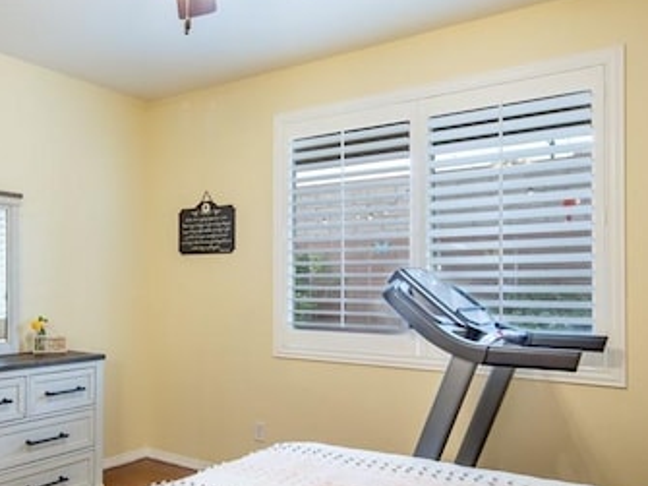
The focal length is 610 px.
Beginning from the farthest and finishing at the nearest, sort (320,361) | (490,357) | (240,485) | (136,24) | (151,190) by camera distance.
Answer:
1. (151,190)
2. (320,361)
3. (136,24)
4. (490,357)
5. (240,485)

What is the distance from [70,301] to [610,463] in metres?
3.08

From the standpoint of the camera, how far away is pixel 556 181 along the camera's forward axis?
3.19m

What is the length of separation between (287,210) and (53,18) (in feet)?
5.61

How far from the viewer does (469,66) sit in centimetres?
343

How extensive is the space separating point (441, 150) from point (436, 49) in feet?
1.77

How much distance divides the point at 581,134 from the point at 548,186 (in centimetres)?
27

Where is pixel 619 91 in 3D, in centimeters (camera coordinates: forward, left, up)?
(310, -128, 66)

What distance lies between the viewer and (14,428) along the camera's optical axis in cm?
279

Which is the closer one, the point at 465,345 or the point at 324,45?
the point at 465,345

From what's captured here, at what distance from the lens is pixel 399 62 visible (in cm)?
361

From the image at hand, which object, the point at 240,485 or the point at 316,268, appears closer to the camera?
the point at 240,485

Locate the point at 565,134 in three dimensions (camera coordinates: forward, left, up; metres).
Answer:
(3.20, -1.10, 0.50)

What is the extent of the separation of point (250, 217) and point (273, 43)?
107 centimetres

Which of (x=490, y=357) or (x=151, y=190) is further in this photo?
(x=151, y=190)

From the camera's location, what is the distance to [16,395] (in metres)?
2.82

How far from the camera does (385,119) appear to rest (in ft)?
11.9

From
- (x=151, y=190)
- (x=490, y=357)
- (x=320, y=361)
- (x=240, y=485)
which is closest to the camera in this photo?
(x=240, y=485)

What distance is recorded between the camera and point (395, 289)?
2.75m

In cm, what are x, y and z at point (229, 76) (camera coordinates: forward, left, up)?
(402, 63, 107)

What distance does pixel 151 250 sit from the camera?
4.38 m

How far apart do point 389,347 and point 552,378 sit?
0.80 m

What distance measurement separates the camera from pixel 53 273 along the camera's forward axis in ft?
11.9
